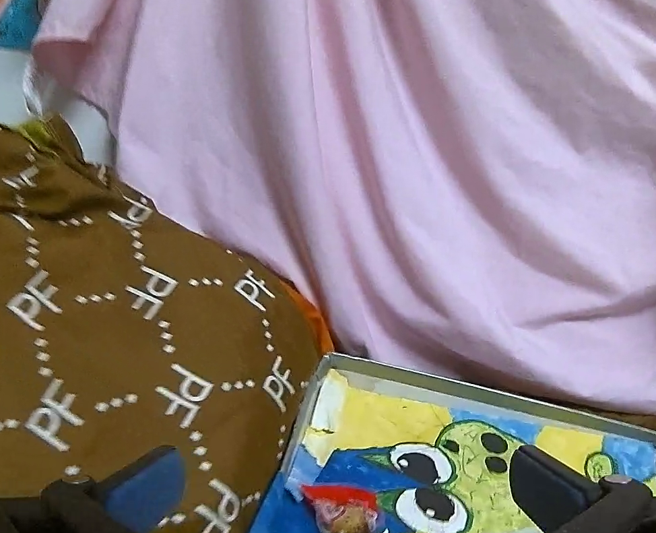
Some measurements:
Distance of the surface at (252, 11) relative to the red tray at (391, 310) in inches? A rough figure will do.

I can't see the red tray here.

How far does the shallow tray at (477, 391) lie from the point of view of this shot in inches? A rough figure will do.

16 inches

